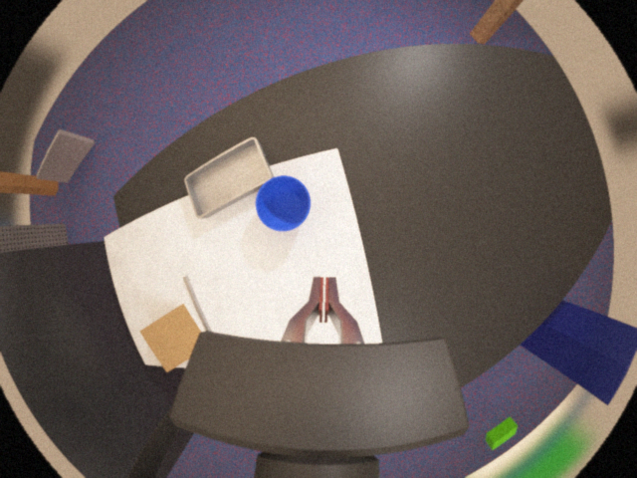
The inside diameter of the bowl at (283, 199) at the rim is 8 centimetres.
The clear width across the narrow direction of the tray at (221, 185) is 8 centimetres.
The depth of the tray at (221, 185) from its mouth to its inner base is 2 centimetres.
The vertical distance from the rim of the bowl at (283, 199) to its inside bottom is 4 centimetres.
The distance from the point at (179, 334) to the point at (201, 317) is 8 centimetres.
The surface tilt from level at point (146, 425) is 90 deg.
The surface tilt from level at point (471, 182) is 0 deg.
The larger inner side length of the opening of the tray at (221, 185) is 15 centimetres.
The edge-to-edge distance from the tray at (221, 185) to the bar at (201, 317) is 13 centimetres.
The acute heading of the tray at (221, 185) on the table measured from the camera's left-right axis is 24 deg.
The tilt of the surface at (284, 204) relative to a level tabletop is 0 deg.
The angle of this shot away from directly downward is 4 deg.
